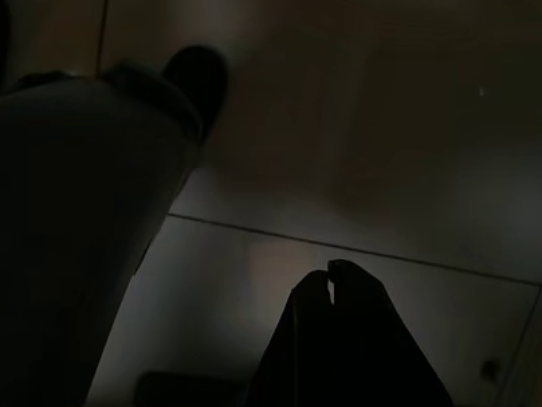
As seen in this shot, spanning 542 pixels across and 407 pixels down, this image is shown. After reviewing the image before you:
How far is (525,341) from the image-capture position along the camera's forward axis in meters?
0.641

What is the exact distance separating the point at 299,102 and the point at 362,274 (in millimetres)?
459

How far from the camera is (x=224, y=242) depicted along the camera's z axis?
0.575 m

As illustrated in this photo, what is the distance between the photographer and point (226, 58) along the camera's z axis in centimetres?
52.0

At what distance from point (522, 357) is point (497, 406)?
0.073 m

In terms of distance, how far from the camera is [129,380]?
0.617 m

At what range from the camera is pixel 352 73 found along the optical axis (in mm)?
533

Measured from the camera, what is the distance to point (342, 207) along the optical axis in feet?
1.874

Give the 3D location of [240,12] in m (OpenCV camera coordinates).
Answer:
(-0.028, -0.182, 0.509)

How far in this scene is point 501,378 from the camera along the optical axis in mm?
655

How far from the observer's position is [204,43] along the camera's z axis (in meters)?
0.515

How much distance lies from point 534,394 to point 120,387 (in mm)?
512

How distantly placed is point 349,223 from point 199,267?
16.9cm

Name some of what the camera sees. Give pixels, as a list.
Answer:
- floor (392, 157)

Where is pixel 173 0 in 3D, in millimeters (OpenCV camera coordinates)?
(-91, -190, 503)
